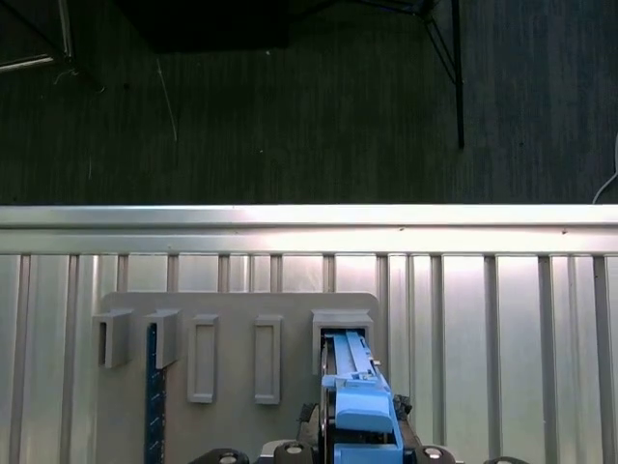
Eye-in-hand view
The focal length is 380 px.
Looking at this photo, what's the depth of the blue strip seen at 152,387? Answer: That's 25.4 cm.
How far from the camera would you say the spot at 384,151 is? Answer: Depth: 106.8 cm.
distance from camera to the spot at 45,81? Answer: The camera is 110.1 cm from the spot at 45,81.
How far does the camera sit from the spot at 441,402? Answer: The spot at 441,402 sits about 27.9 cm away.
